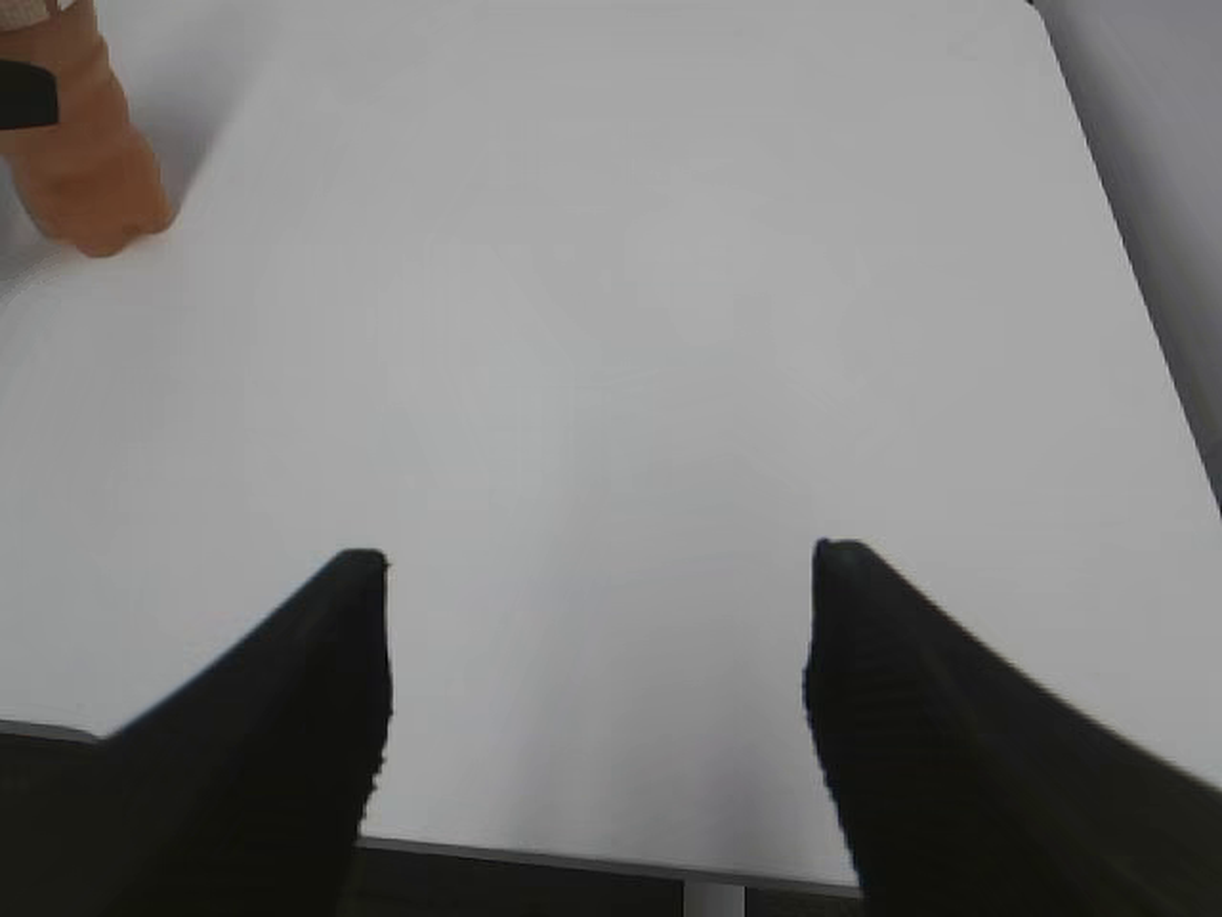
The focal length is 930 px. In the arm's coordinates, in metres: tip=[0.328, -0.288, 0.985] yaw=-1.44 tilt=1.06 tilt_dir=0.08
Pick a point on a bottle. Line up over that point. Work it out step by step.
Bottle: at (86, 172)
Spot straight below the gripper: (525, 909)
Error right in the picture ≈ -0.203 m
Error up in the picture ≈ 0.283 m
Picture right, in the arm's axes = (cos(yaw), sin(yaw)) = (cos(-1.44), sin(-1.44)) = (0.130, -0.991)
Picture up, in the arm's axes = (-sin(yaw), cos(yaw)) = (0.991, 0.130)
Move = error right × picture right + error up × picture up = -0.203 × (0.130, -0.991) + 0.283 × (0.991, 0.130) = (0.254, 0.238) m
New position = tip + move = (0.328, -0.288) + (0.254, 0.238) = (0.582, -0.050) m
Distance to move = √(0.254² + 0.238²) = 0.348 m
Lined up to begin with (within 0.02 m)? 0.348 ≥ 0.02, so no
